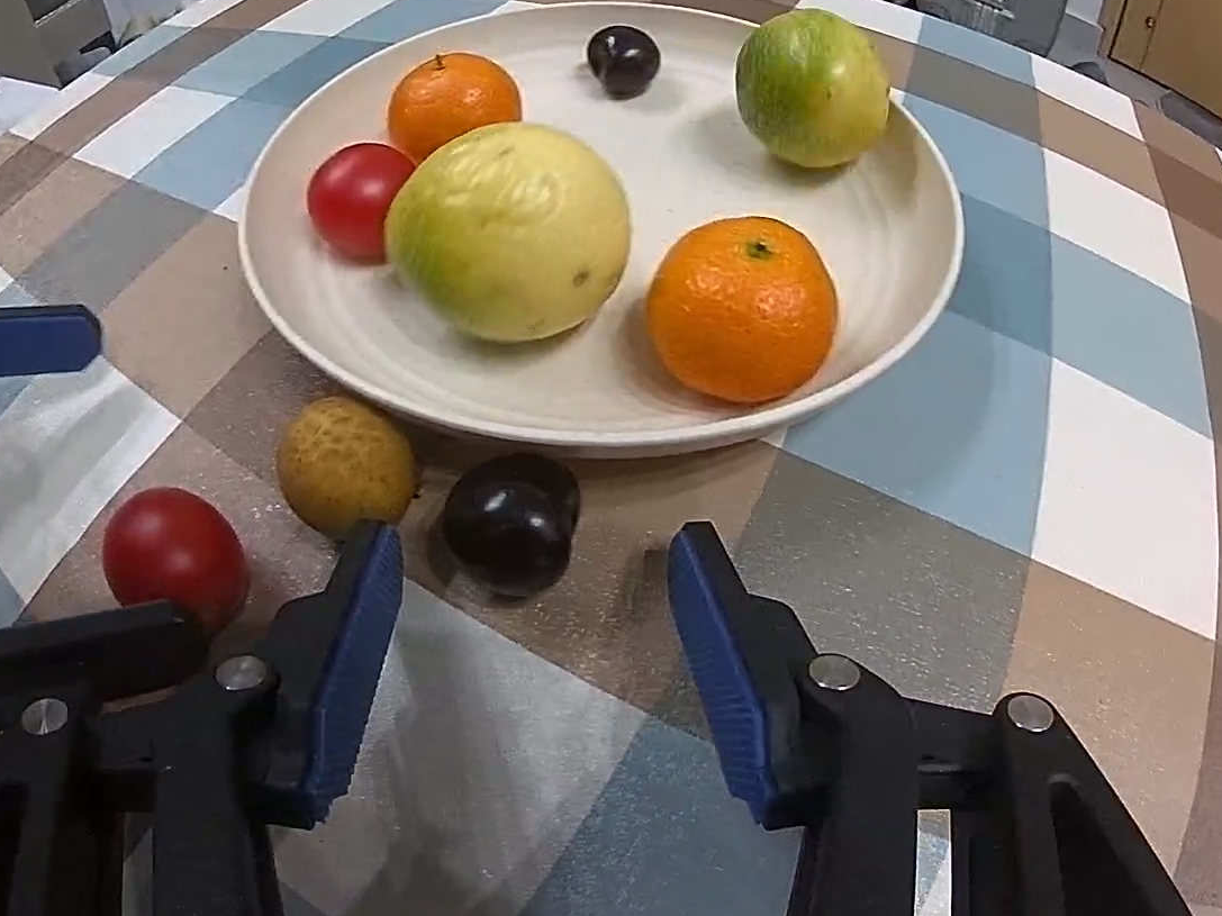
(1) I'm curious how wide the dark plum is. Measure in inches.
Solution: 0.9
(2) Find the depth of the red tomato. Measure in inches.
Solution: 4.3
(3) I'm wondering how far the tan fruit located at column 345, row 463 is from the dark plum located at column 510, row 522. Measure in inches.
Solution: 1.3
(4) Which is further off, the cream plate or the dark plum?
Solution: cream plate
